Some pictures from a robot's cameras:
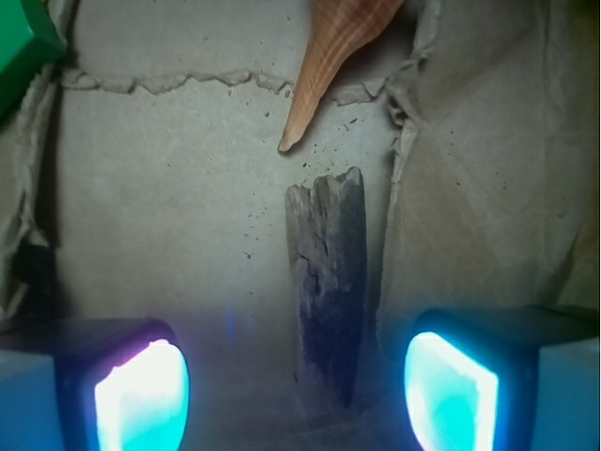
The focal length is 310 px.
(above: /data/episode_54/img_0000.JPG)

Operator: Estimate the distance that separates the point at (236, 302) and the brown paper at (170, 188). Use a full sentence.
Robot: Between the point at (236, 302) and the brown paper at (170, 188), the distance is 1.6 in.
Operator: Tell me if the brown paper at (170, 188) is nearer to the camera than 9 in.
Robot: yep
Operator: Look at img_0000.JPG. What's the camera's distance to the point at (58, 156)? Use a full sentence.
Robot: Along the camera's viewing axis, the point at (58, 156) is 3.6 in out.
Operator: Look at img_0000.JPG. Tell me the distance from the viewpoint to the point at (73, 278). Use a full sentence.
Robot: The estimated depth of the point at (73, 278) from the camera is 3.7 in.
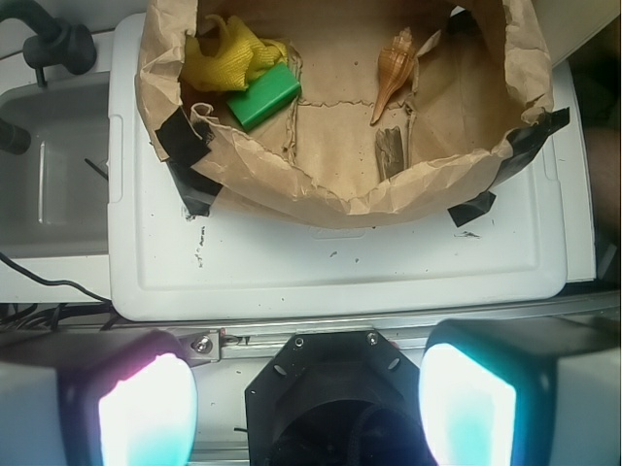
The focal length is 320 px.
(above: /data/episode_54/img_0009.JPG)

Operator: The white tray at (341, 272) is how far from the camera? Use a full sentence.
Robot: From the lens, the white tray at (341, 272) is about 11.1 in away.
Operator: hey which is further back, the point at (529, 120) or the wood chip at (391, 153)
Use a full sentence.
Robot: Of the point at (529, 120) and the wood chip at (391, 153), the one sitting further away is the wood chip at (391, 153).
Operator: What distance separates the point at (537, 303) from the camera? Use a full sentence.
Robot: The point at (537, 303) lies at roughly 10.9 in from the camera.
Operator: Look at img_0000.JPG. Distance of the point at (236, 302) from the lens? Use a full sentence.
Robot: Measured from the camera, the point at (236, 302) is 3.9 in away.
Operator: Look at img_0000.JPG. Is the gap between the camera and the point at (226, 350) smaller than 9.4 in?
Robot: yep
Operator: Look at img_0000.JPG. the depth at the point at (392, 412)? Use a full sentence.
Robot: Measured from the camera, the point at (392, 412) is 3.7 in away.
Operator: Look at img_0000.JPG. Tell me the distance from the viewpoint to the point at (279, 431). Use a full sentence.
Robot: The point at (279, 431) appears at a camera distance of 3.9 in.
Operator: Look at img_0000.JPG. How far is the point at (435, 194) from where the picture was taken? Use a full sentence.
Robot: The distance between the lens and the point at (435, 194) is 3.7 in.
